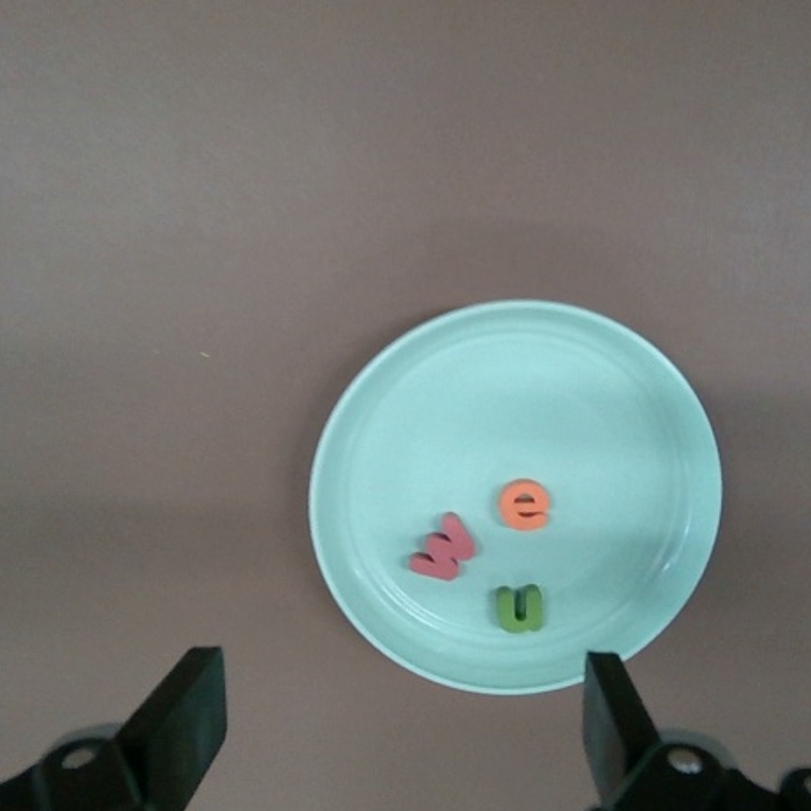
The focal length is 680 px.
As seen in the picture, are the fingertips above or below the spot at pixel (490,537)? below
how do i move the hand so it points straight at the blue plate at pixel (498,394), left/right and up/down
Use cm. 3 centimetres right / 5 centimetres up
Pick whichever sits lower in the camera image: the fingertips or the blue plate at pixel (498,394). the fingertips
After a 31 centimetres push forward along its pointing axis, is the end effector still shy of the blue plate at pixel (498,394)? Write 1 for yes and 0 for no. 0
